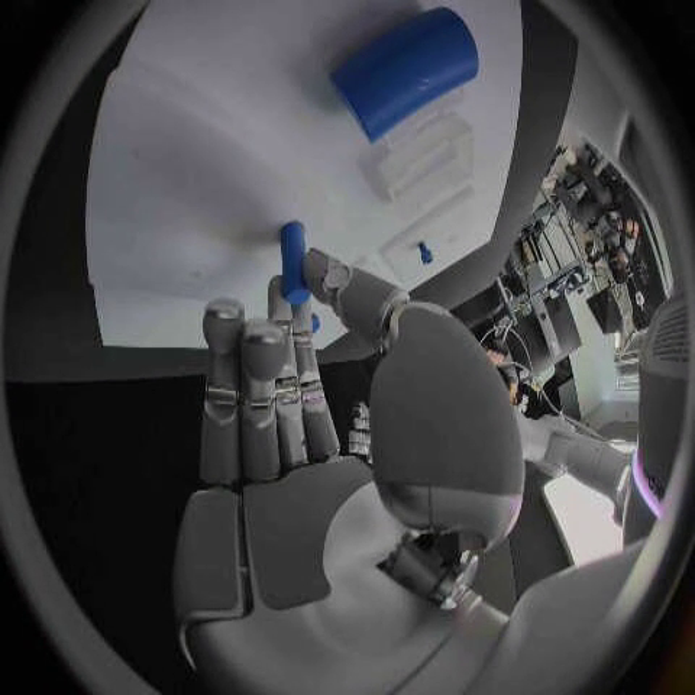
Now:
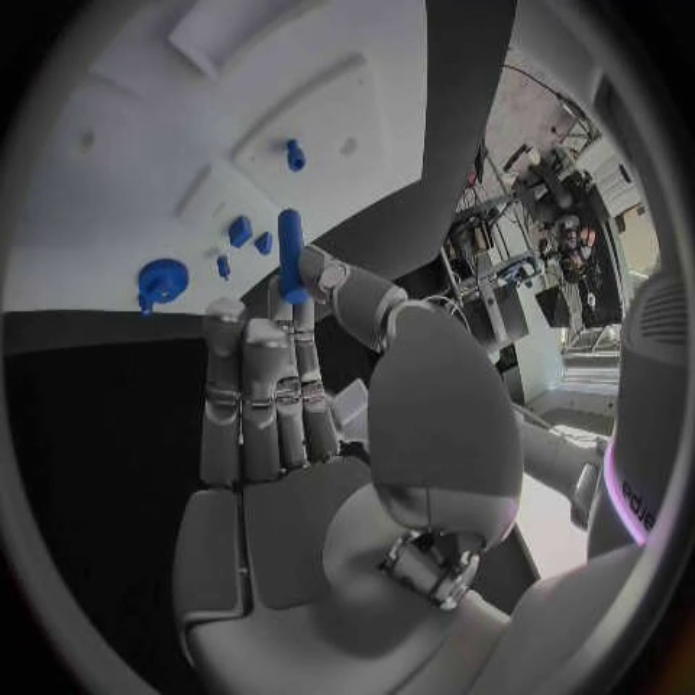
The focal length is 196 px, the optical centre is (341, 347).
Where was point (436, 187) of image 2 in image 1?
[499, 240]
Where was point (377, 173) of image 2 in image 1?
[462, 244]
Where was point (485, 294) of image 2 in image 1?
[538, 309]
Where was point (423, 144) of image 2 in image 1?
[495, 219]
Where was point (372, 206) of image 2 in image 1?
[454, 263]
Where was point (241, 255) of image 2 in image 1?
hidden
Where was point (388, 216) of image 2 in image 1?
[463, 266]
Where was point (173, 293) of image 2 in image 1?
hidden
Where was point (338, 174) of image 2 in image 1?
[439, 251]
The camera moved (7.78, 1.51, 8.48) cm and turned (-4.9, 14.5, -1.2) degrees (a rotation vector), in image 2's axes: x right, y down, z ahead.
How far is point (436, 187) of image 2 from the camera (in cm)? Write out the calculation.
In image 1: (499, 240)
Lens distortion: too large to triangulate
Estimated depth ≈ 24.3 cm
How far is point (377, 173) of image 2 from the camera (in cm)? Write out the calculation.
In image 1: (462, 244)
Lens distortion: too large to triangulate
Estimated depth ≈ 18.5 cm
